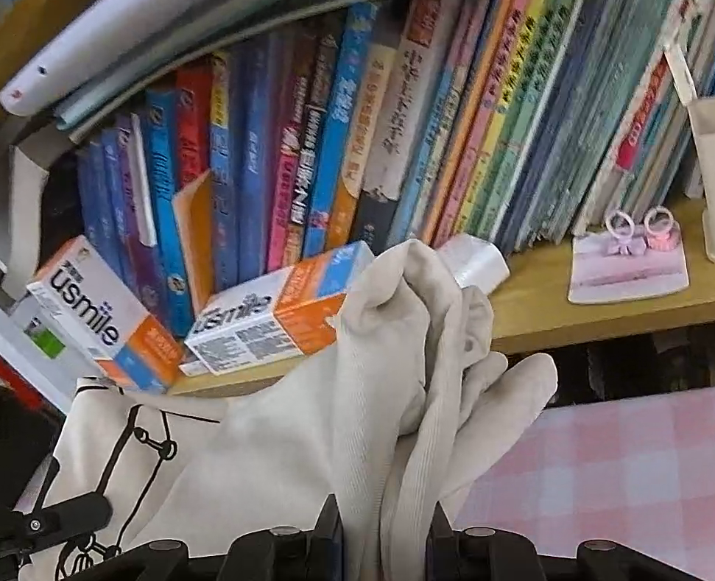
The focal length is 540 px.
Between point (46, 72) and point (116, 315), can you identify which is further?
point (116, 315)

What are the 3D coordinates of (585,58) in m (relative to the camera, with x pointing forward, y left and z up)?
(0.242, -0.111, 0.120)

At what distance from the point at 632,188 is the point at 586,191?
2.6cm

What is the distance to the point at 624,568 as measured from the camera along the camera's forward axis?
71mm

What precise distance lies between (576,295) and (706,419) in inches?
3.73

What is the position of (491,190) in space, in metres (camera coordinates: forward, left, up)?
(0.311, -0.077, 0.059)

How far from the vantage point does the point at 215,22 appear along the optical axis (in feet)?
0.76

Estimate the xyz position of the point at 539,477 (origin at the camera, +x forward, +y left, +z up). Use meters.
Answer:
(0.250, -0.090, -0.090)

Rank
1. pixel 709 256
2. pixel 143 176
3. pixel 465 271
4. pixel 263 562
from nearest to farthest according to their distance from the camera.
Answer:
pixel 263 562 < pixel 709 256 < pixel 465 271 < pixel 143 176

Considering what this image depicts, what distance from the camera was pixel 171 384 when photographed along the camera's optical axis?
438mm

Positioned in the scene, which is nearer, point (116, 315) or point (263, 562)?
point (263, 562)

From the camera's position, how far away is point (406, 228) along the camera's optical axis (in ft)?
1.14

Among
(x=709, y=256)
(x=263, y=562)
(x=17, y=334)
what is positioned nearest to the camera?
(x=263, y=562)

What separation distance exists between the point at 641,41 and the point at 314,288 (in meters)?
0.24

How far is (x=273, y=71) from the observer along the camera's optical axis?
0.29 meters

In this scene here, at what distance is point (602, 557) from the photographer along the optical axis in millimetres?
76

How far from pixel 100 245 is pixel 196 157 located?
14.3 centimetres

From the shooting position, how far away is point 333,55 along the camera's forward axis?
0.897ft

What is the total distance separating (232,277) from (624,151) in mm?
291

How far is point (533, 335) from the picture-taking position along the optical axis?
279mm

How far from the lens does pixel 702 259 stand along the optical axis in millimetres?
247

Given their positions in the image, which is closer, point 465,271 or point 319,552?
point 319,552

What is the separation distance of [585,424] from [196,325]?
27.7 cm
